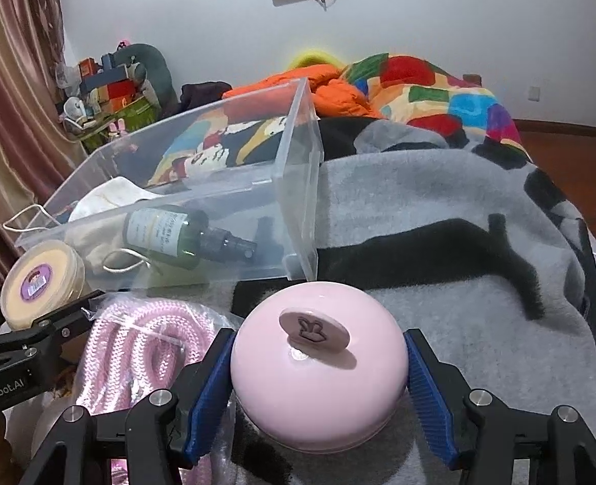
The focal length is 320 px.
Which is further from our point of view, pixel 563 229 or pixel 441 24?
pixel 441 24

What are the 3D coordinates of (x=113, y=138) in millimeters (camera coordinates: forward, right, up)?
(1078, -754, 425)

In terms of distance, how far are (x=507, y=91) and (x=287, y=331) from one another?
202.1 cm

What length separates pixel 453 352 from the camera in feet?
0.44

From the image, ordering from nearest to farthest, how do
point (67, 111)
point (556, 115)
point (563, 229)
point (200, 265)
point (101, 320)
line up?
1. point (101, 320)
2. point (200, 265)
3. point (563, 229)
4. point (556, 115)
5. point (67, 111)

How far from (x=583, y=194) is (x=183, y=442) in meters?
1.71

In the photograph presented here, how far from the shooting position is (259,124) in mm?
278

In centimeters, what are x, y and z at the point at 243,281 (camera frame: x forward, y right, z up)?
(19.9, -3.5, -2.4)

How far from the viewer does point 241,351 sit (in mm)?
94

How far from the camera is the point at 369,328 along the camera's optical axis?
0.10 m

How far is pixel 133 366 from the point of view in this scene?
0.412 ft

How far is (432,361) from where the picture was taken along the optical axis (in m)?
0.09

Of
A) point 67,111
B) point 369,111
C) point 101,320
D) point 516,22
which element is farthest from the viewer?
point 67,111

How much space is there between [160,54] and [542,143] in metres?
2.35

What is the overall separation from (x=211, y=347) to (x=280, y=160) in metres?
0.09

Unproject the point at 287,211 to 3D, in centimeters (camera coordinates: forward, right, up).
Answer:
(15.1, -0.5, 1.5)

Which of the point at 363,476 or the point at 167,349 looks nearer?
the point at 363,476

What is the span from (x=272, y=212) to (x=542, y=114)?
2140 millimetres

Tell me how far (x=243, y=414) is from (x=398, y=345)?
88 mm

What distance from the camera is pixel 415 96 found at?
650 mm

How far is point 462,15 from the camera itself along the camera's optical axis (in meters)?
1.18

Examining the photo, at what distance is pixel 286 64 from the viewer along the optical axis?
62.30 inches

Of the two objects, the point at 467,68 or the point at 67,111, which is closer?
the point at 467,68
